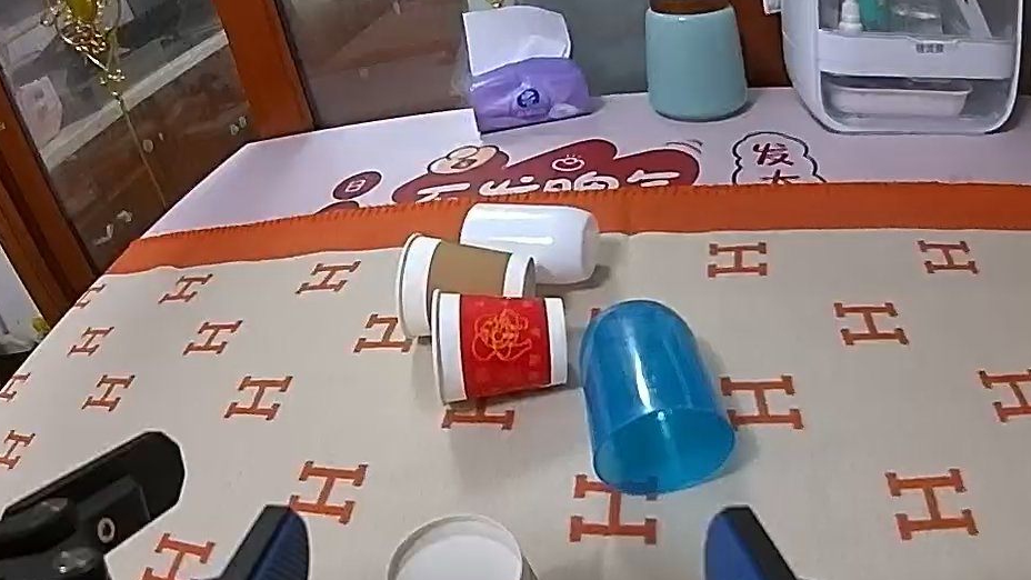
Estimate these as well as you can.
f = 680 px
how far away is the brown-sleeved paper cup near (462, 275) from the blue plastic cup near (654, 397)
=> 17.4 cm.
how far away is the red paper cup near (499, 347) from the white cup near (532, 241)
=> 11.5 cm.
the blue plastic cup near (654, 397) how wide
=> 6.9 cm.
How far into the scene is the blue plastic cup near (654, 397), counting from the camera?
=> 32.5 cm.
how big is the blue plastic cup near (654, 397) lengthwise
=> 10.8 cm.
